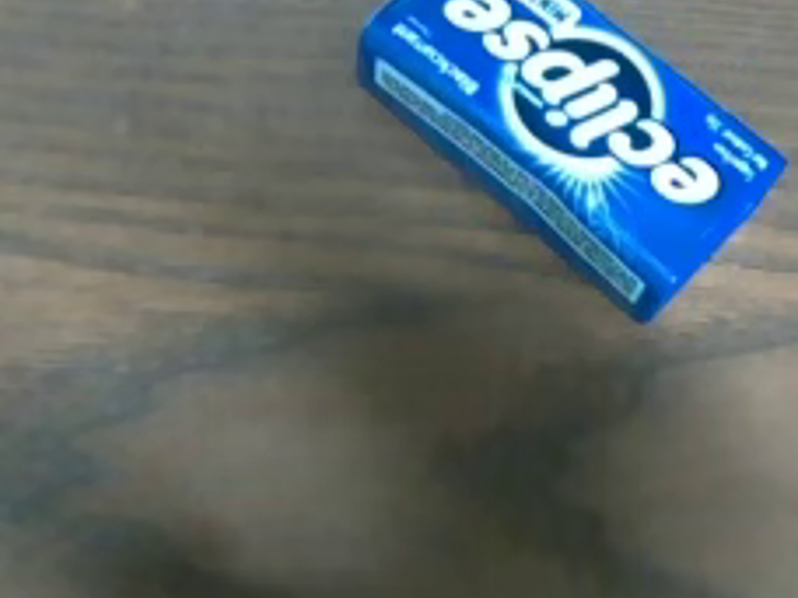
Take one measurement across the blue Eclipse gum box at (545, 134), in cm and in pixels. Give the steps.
True span: about 3.9 cm
Edges: (495, 194), (629, 37)
Span in the image = sqrt((629 - 495)^2 + (194 - 37)^2) = 206 px
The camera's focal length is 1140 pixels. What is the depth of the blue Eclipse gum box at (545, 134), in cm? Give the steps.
Distance = focal length * true span / span in the image = 1140 * 3.9 / 206 = 21.6 cm
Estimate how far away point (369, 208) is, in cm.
22.5
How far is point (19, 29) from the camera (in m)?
0.234
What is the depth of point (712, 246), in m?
0.204
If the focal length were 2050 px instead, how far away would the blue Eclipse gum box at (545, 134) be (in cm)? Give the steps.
Distance = focal length * true span / span in the image = 2050 * 3.9 / 206 = 38.8 cm
